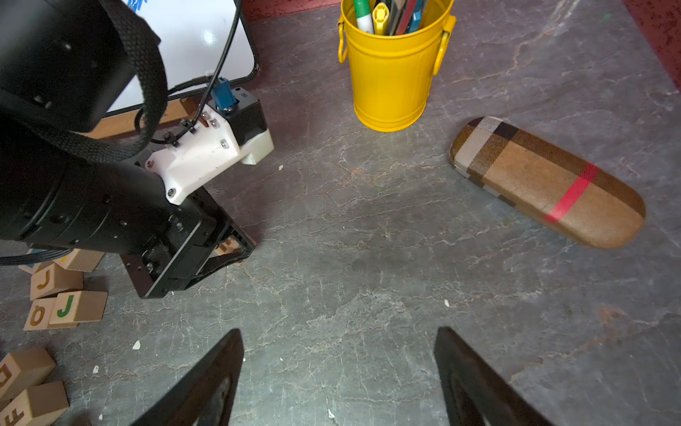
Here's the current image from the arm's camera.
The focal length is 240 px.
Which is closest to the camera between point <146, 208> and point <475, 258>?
Point <146, 208>
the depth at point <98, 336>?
26.8 centimeters
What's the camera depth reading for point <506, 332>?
21.1 centimeters
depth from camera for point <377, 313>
23.2 centimeters
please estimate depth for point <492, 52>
31.2 centimeters
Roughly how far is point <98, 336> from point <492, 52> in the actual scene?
57.5 centimeters
